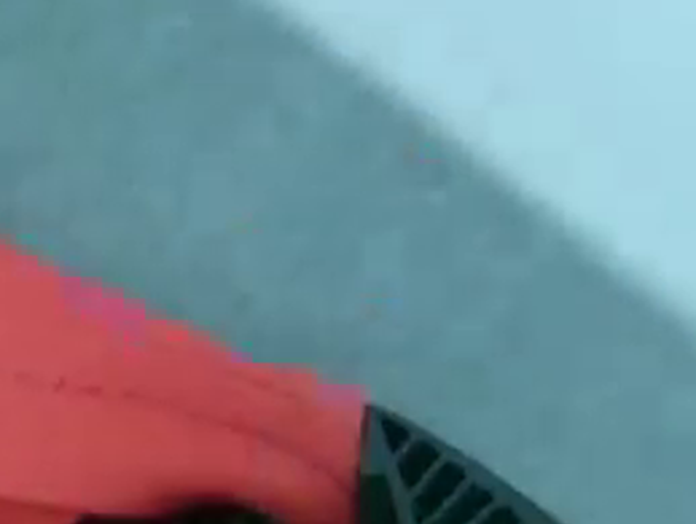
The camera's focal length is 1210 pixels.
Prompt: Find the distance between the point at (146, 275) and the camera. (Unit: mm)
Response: Looks like 431 mm.

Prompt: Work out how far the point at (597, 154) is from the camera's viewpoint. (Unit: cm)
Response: I'd estimate 54.0 cm.

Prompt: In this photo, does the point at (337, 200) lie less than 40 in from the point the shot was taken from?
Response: Yep

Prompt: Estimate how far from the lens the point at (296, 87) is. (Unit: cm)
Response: 50.0 cm from the camera.

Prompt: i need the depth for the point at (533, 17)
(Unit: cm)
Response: The camera is 49.2 cm from the point at (533, 17).

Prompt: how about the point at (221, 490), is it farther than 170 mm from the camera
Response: Nope

